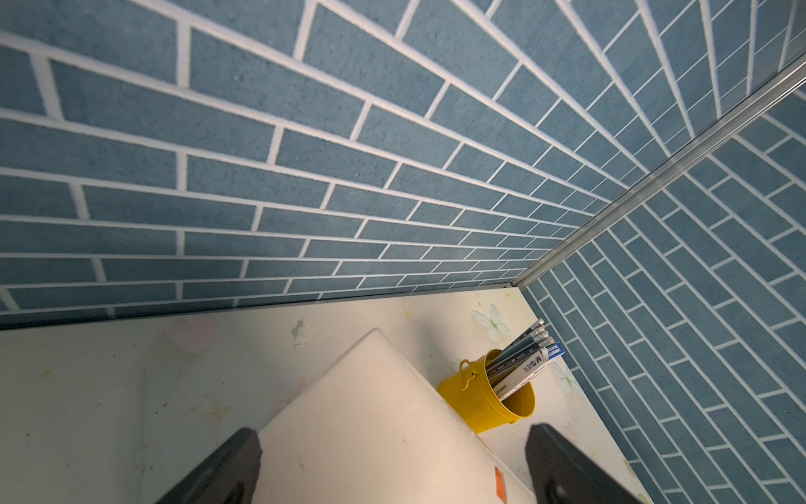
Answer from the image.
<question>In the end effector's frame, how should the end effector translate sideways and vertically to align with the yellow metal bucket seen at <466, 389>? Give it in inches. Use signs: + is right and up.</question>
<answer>+4.2, -9.6</answer>
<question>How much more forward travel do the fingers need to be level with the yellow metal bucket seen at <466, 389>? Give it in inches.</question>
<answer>9.2</answer>
